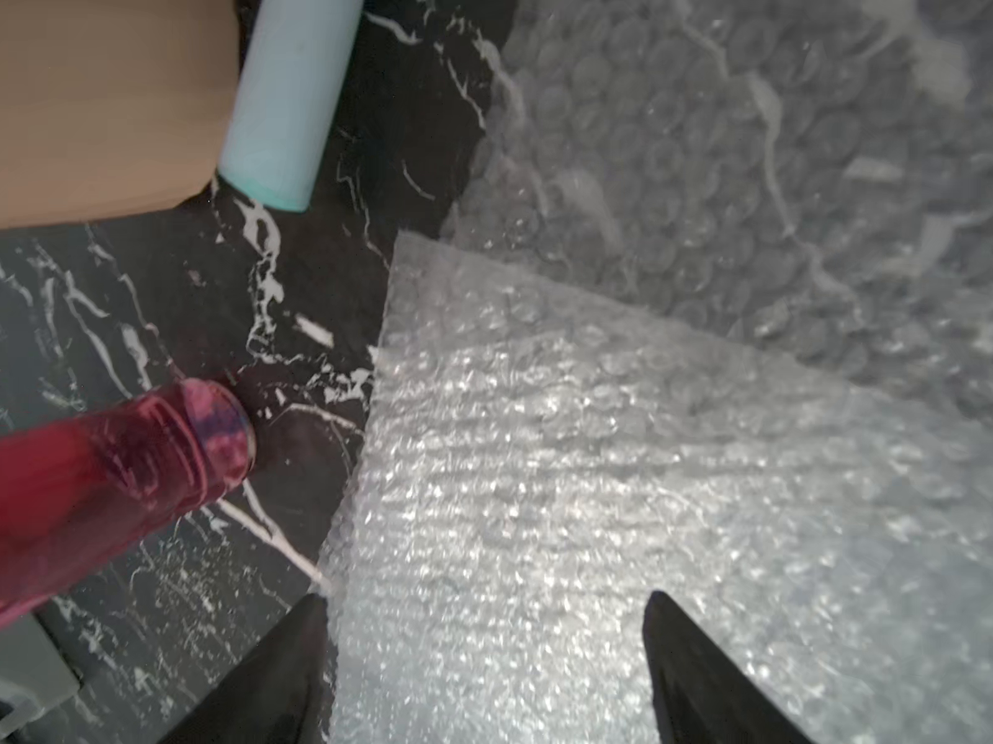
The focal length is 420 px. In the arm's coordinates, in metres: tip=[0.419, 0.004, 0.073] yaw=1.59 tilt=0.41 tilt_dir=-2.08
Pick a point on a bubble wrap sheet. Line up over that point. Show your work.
Bubble wrap sheet: pixel (601, 456)
Spot straight below the gripper: (548, 487)
Offset right in the picture ~ 0.017 m
Offset up in the picture ~ 0.015 m
Picture right, in the arm's axes = (cos(yaw), sin(yaw)) = (cos(1.59), sin(1.59)) = (-0.019, 1.000)
Picture up, in the arm's axes = (-sin(yaw), cos(yaw)) = (-1.000, -0.019)
Move = offset right * picture right + offset up * picture up = 0.017 * (-0.019, 1.000) + 0.015 * (-1.000, -0.019) = (-0.015, 0.017) m
New position = tip + move = (0.419, 0.004) + (-0.015, 0.017) = (0.404, 0.021) m
Length of the move = sqrt((-0.015)**2 + 0.017**2) = 0.023 m
Lined up to begin with (within 0.02 m)? 0.023 >= 0.02, so no
